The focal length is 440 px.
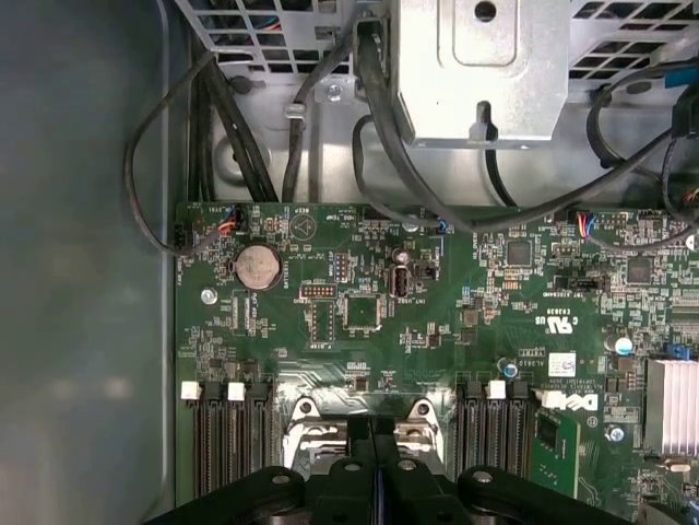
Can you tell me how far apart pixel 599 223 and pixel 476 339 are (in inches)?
3.16

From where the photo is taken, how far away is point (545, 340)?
206mm

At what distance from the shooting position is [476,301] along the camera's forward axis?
20.5 centimetres

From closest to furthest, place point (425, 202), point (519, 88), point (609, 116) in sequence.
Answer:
point (519, 88) → point (425, 202) → point (609, 116)

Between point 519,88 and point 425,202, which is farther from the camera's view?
point 425,202

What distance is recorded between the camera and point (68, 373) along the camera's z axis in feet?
0.430

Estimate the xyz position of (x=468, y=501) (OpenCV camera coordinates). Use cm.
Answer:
(2.9, 5.7, 10.4)

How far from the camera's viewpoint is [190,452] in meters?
0.205

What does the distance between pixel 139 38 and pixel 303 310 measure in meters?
0.132

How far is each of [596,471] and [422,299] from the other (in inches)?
4.72

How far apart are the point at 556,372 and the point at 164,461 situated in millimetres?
189

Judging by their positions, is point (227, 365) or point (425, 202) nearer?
point (425, 202)

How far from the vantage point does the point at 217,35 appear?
0.172 meters

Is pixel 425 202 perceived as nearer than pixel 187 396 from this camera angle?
Yes

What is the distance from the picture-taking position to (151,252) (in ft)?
0.610

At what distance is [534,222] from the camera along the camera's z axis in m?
0.205

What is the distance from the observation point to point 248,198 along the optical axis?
220mm

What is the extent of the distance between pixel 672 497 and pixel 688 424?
0.131 ft

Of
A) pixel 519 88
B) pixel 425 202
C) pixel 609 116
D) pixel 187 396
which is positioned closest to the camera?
pixel 519 88

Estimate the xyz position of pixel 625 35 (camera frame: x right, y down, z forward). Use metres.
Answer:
(0.108, -0.090, 0.166)

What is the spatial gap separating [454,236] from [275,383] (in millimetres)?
109

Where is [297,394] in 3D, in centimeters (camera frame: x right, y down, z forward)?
(-2.3, 6.0, 20.6)

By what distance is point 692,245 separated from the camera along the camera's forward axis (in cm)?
20.5
